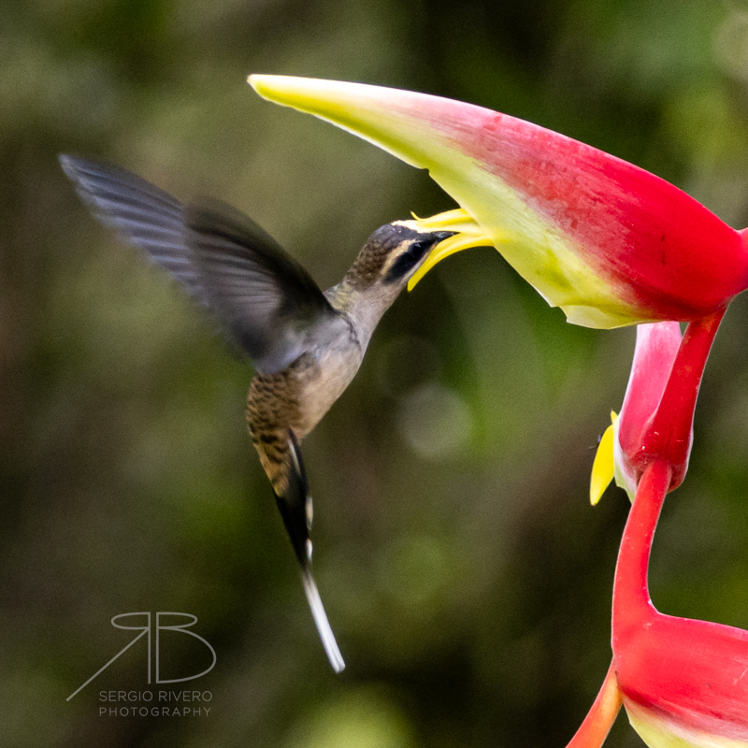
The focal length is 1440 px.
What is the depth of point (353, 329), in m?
0.415
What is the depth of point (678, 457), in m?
0.336
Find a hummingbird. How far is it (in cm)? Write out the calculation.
Pixel: (266, 319)
Opposite edges: (123, 169), (340, 670)
Apparent span = √((340 - 123)² + (670 - 169)²) = 546 px
True span ≈ 15.0 cm
Distance = focal length · true span / apparent span = 1440 · 15.0 / 546 = 39.6 cm
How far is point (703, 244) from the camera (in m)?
0.314
